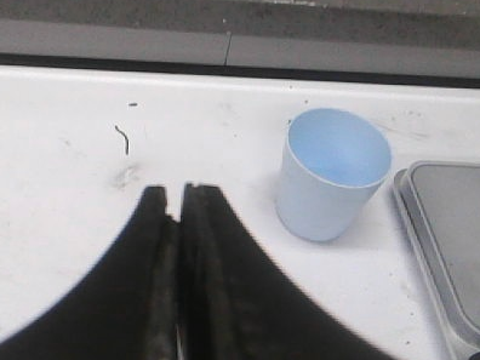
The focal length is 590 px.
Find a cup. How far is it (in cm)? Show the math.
Position in the image: (336, 161)
Edge pixels: (320, 240), (346, 112)
Size in pixels = √((346 − 320)² + (240 − 112)²) = 131 px
True size ≈ 9.9 cm
Distance from the camera = focal length × true size / size in pixels = 590 × 9.9 / 131 = 44.6 cm
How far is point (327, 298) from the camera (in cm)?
42.5
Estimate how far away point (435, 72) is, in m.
0.610
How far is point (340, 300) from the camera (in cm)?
42.5
